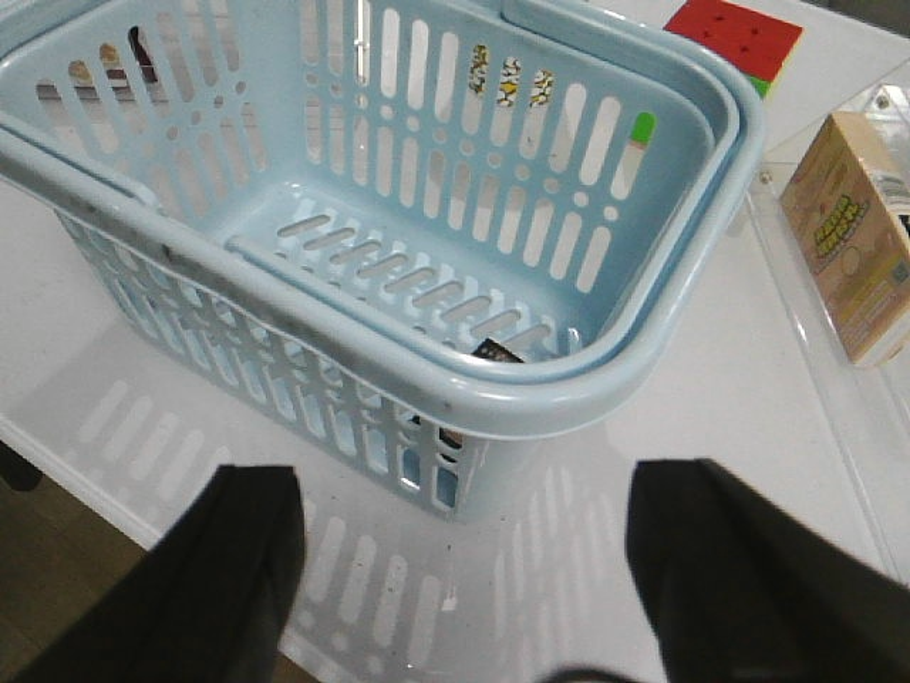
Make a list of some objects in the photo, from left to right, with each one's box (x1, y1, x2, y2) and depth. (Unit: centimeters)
light blue plastic basket: [0, 0, 762, 515]; 48.3 cm
small black object: [14, 467, 304, 683]; 8.0 cm
small black object: [472, 337, 523, 363]; 41.1 cm
small black object: [626, 461, 910, 683]; 8.2 cm
clear plastic container: [749, 64, 910, 583]; 44.2 cm
brown cardboard box: [781, 112, 910, 366]; 46.0 cm

